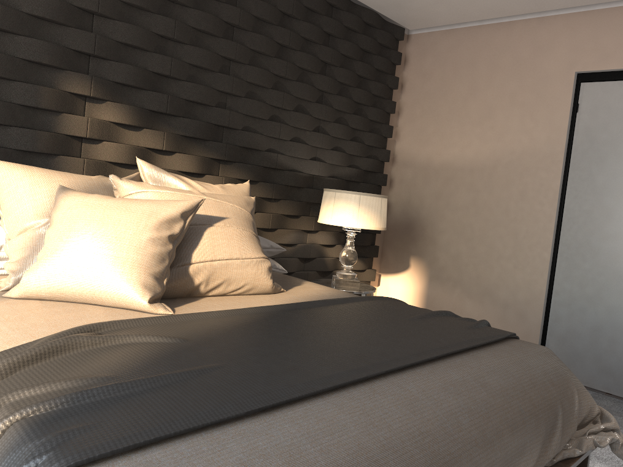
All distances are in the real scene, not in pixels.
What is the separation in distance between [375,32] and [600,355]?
2.84 meters

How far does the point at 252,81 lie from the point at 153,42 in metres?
0.65

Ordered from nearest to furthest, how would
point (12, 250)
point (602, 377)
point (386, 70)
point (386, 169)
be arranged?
point (12, 250)
point (602, 377)
point (386, 70)
point (386, 169)

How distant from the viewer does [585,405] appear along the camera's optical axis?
6.27 feet

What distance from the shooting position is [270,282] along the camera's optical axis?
223 cm

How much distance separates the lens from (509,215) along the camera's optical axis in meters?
3.80

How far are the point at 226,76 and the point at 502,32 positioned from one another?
6.88 ft

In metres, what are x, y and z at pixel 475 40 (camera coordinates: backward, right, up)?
(-4.04, 1.26, 1.49)

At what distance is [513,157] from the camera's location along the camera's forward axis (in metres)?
3.79

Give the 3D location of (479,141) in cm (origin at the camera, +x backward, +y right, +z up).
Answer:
(-399, 128, 70)

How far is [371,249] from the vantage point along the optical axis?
4.42m

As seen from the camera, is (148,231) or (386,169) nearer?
(148,231)

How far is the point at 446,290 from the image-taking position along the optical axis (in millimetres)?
4164

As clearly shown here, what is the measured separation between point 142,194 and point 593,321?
290 centimetres

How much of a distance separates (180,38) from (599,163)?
8.88 ft

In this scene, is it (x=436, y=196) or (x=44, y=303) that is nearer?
(x=44, y=303)

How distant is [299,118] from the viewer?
367 cm

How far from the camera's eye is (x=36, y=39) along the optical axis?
2.53 meters

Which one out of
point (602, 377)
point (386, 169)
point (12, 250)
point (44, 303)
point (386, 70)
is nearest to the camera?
point (44, 303)

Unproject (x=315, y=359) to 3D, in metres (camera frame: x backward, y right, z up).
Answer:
(-1.42, 0.01, -0.33)

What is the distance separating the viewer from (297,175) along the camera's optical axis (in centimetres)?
372

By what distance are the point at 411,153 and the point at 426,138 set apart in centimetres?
18

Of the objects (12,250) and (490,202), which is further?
(490,202)
